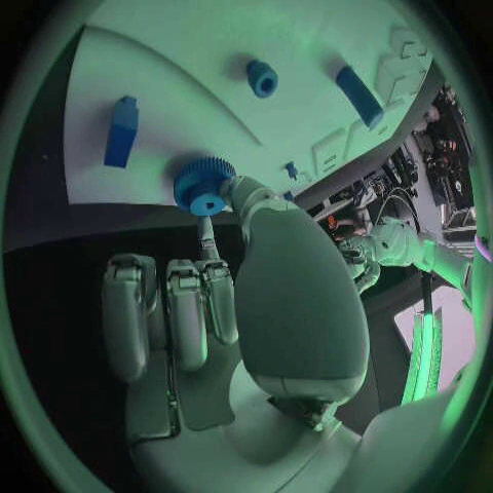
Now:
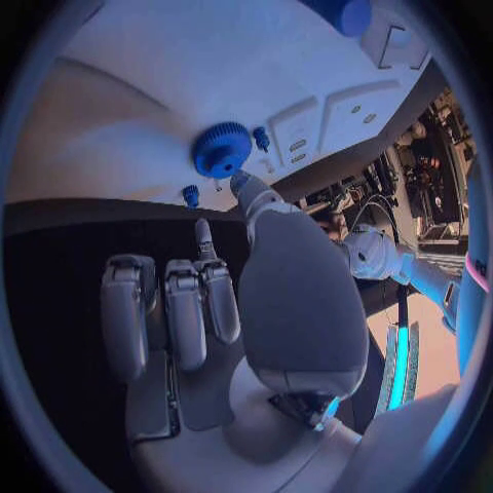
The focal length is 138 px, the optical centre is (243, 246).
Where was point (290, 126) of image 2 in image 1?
[326, 149]
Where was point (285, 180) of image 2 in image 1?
[318, 183]
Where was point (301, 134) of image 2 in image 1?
[332, 152]
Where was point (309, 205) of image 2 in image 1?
[332, 204]
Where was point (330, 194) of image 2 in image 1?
[352, 191]
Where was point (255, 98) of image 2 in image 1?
[306, 135]
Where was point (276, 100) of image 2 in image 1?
[319, 134]
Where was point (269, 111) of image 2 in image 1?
[313, 141]
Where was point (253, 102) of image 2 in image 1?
[305, 138]
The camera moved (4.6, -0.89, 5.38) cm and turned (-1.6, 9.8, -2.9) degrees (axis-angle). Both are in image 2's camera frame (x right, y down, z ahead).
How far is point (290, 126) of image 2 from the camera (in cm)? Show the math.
Match in image 1: (326, 149)
Lens distortion: too large to triangulate
Estimated depth ≈ 12.1 cm
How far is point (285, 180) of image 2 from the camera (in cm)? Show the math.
Match in image 1: (318, 183)
Lens distortion: too large to triangulate
Estimated depth ≈ 29.0 cm
